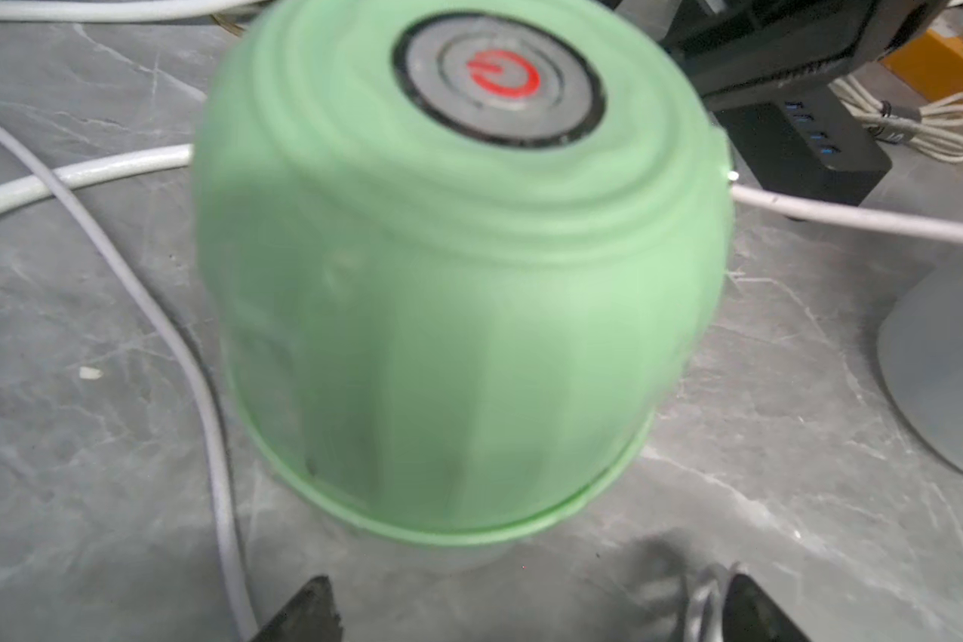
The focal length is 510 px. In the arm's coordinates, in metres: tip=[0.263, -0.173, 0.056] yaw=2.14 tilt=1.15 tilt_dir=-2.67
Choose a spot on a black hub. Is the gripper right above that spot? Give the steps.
Black hub: at (804, 147)
Going straight down, the gripper lands at: (501, 639)
Offset right in the picture ≈ 0.132 m
Offset up in the picture ≈ 0.189 m
Picture right, in the arm's axes = (cos(yaw), sin(yaw)) = (cos(2.14), sin(2.14)) = (-0.539, 0.842)
Picture up, in the arm's axes = (-sin(yaw), cos(yaw)) = (-0.842, -0.539)
Move = offset right × picture right + offset up × picture up = 0.132 × (-0.539, 0.842) + 0.189 × (-0.842, -0.539) = (-0.230, 0.009) m
Goal = tip + move = (0.263, -0.173) + (-0.230, 0.009) = (0.033, -0.164) m
Distance to move = √((-0.230)² + 0.009²) = 0.230 m
Lined up (within 0.02 m)? 0.230 ≥ 0.02, so no
